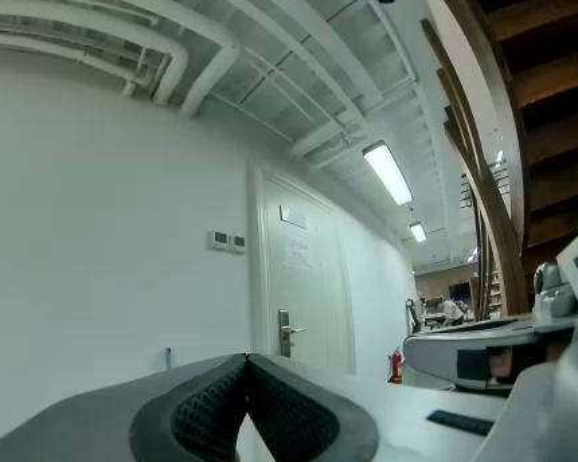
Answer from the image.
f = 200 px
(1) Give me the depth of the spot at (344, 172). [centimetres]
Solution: 265
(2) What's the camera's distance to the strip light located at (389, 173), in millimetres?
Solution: 2013
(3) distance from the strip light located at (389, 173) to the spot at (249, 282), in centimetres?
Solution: 178
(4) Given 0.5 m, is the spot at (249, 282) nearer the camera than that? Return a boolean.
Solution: false
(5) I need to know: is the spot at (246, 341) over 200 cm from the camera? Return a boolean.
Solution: false
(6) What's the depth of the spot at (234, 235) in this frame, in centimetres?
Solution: 105
